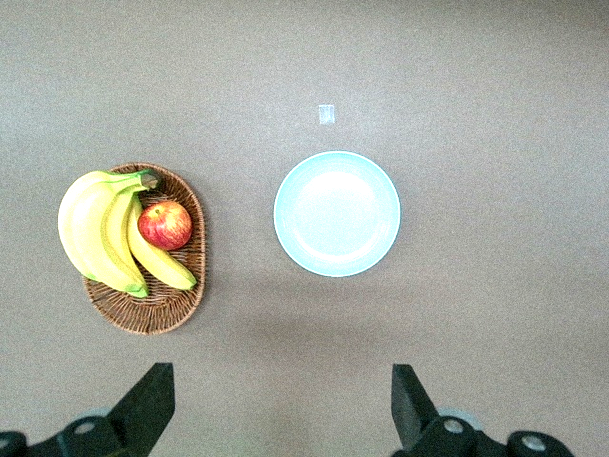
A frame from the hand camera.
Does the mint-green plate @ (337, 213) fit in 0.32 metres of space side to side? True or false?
true

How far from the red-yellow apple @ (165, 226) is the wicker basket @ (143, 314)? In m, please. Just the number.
0.18

